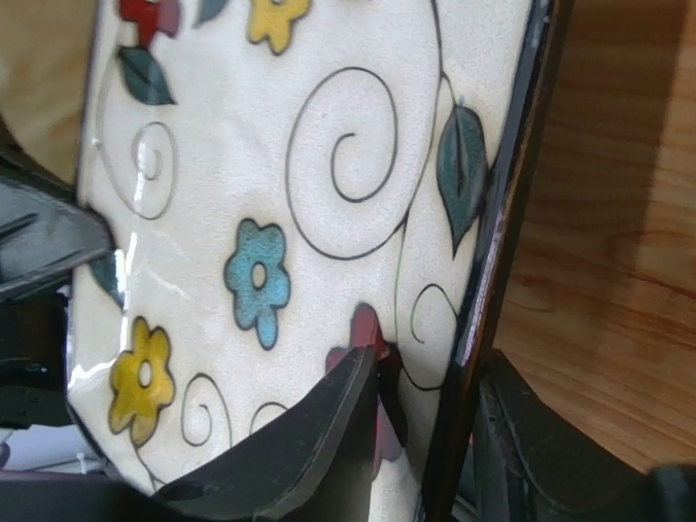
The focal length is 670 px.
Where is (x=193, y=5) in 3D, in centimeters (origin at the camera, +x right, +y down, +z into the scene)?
(-5.0, -8.4, 23.0)

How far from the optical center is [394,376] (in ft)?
0.48

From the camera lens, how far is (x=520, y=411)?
0.337ft

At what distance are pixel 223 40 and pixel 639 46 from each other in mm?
129

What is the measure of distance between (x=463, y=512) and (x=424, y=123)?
13.8 centimetres

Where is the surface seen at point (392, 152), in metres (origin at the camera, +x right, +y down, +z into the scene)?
(0.011, -0.025, 0.156)

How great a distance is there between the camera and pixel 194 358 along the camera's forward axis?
0.23 meters

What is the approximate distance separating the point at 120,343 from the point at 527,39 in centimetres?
20.1

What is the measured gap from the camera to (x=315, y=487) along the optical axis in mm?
77

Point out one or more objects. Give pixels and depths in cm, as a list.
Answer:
- plate [279,125]: 19.7 cm

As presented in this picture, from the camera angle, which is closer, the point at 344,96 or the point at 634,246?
the point at 634,246

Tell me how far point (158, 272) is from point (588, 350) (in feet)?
0.51

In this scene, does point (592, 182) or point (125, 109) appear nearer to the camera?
point (592, 182)

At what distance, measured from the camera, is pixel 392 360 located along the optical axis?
0.15 meters

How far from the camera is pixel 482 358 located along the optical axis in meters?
0.13

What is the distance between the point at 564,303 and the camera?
0.562ft

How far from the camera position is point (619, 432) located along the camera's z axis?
15.7cm

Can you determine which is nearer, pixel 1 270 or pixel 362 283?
pixel 362 283
